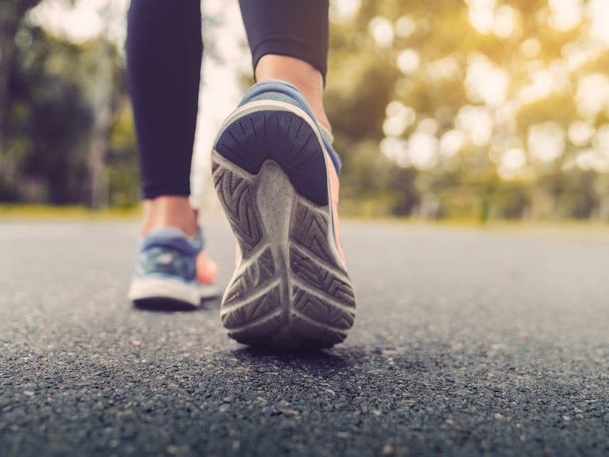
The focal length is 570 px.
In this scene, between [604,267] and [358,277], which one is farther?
[604,267]

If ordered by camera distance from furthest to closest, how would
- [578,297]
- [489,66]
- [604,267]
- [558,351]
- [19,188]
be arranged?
[489,66], [19,188], [604,267], [578,297], [558,351]

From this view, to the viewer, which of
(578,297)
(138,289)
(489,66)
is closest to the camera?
(138,289)

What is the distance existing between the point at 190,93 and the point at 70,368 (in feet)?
2.24

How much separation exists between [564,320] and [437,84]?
16.2m

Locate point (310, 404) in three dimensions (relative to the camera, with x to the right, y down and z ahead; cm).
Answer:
(1, 20, 65)

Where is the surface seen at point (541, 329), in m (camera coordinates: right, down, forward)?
(0.51, 0.22, 1.23)

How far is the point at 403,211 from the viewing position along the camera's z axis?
16.1m

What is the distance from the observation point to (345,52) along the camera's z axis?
17.8 metres

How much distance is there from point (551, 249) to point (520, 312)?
134 inches

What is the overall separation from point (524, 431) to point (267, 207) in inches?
16.4

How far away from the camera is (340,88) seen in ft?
54.8

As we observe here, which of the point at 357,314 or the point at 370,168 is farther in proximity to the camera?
the point at 370,168

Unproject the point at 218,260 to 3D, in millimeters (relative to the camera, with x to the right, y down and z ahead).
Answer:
(-429, 158, 2882)

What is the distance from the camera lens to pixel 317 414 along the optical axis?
62 centimetres

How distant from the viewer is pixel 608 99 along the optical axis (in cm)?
1646

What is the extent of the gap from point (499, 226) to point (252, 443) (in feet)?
37.5

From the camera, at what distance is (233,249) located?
149 inches

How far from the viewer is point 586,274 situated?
8.67 ft

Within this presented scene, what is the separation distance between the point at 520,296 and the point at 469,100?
16.1m

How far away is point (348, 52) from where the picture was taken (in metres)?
17.8

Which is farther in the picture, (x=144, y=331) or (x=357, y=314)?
(x=357, y=314)

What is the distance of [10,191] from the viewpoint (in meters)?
11.7
